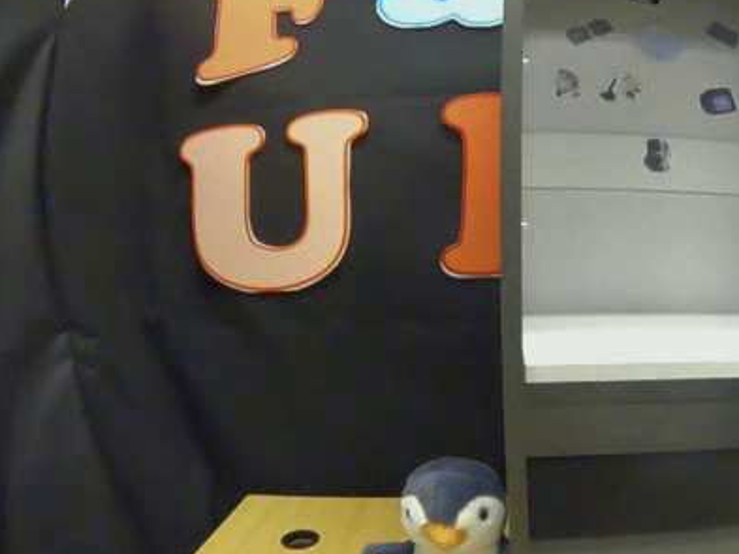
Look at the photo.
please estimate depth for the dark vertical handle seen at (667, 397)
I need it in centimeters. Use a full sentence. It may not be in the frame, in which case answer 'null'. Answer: null
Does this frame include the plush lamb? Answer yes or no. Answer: No.
